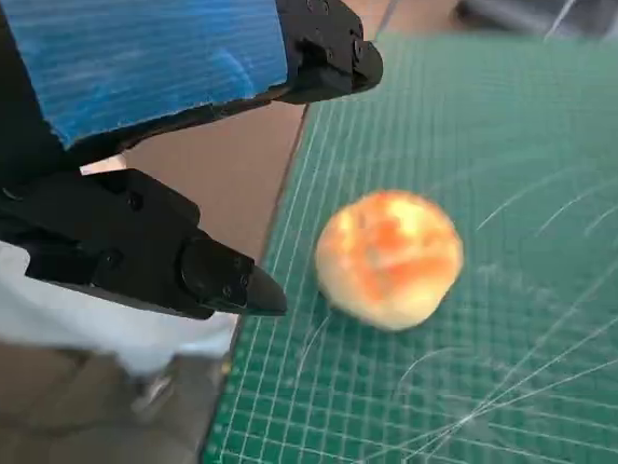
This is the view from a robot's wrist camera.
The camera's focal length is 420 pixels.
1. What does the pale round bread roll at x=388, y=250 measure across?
Close to 0.074 metres.
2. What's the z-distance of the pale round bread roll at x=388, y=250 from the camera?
The depth is 0.216 metres.
